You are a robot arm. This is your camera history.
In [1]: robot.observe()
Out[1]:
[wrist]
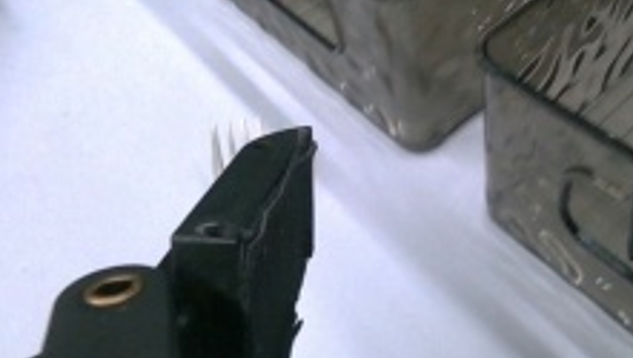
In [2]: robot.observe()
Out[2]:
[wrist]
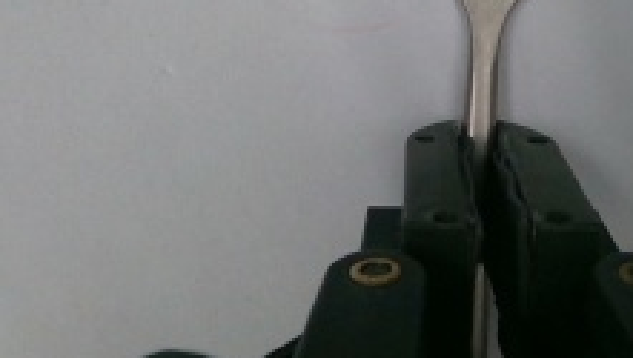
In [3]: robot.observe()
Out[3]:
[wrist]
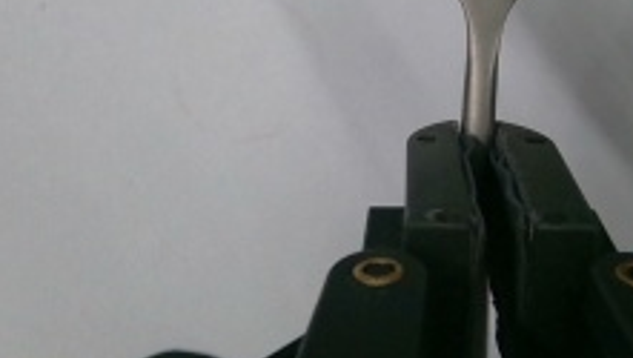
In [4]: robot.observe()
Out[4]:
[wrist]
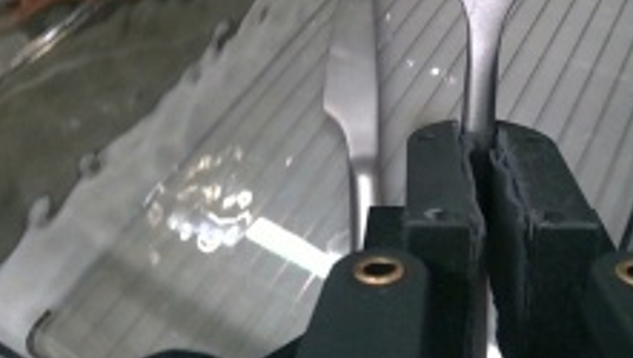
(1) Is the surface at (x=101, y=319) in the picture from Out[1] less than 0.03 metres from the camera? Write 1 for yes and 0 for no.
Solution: 0
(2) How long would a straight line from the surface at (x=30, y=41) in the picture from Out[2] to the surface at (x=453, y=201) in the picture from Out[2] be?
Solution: about 0.081 metres
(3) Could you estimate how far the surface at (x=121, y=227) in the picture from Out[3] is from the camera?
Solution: about 0.166 metres
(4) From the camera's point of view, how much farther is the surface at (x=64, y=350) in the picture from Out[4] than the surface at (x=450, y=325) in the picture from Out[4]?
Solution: about 0.132 metres
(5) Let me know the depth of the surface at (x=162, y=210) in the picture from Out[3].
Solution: about 0.164 metres
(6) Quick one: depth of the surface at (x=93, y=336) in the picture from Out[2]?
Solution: about 0.122 metres
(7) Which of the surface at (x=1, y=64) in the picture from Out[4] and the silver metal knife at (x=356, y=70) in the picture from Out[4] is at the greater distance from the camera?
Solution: the silver metal knife at (x=356, y=70) in the picture from Out[4]
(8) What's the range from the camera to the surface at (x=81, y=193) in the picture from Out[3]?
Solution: about 0.169 metres
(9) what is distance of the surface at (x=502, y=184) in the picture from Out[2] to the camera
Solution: about 0.079 metres
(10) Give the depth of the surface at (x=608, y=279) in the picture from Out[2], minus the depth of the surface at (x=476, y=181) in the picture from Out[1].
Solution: -0.153 metres
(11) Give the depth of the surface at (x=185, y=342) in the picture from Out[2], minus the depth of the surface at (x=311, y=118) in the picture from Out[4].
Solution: -0.121 metres
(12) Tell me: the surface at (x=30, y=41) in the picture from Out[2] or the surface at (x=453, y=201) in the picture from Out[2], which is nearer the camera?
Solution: the surface at (x=453, y=201) in the picture from Out[2]
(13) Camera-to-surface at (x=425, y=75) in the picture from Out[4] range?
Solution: about 0.243 metres
